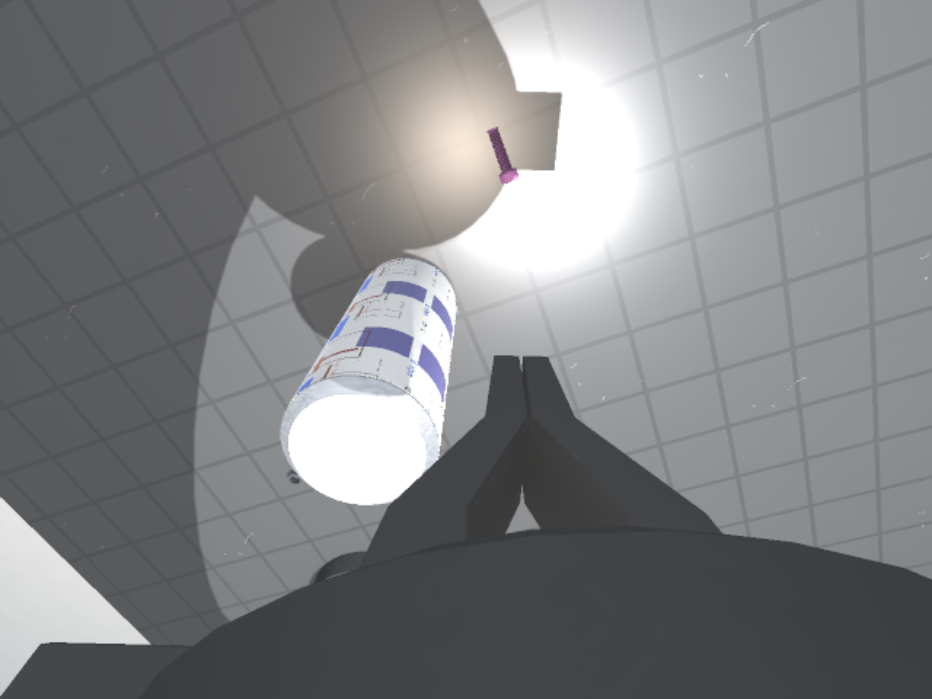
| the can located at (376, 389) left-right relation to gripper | left |
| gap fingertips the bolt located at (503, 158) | 17.4 cm |
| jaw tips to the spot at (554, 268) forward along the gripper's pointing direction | 17.8 cm |
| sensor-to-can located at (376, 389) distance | 15.9 cm |
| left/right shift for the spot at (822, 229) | right 16.9 cm |
